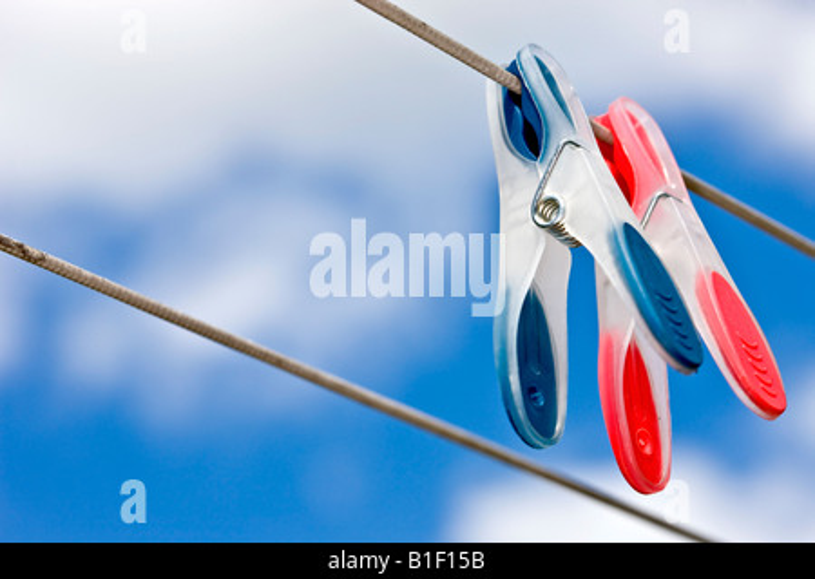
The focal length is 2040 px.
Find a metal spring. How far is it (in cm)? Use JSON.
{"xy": [553, 219], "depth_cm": 37.6}
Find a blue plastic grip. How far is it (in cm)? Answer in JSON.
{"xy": [536, 375], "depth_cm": 38.1}
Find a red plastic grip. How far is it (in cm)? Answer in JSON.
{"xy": [741, 344], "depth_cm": 36.9}
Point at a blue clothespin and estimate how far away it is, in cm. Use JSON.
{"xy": [546, 237], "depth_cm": 38.3}
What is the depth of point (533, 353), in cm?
38.2
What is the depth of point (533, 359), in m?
0.38
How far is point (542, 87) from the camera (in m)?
0.39
